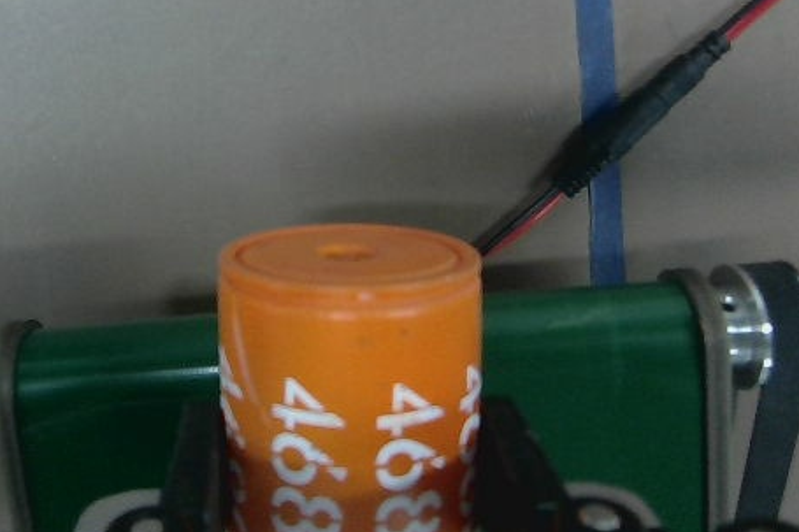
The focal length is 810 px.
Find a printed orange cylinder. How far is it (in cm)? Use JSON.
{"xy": [350, 323], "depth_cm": 12.5}
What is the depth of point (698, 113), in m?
0.236
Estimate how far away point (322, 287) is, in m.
0.127
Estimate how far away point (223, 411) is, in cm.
14.4
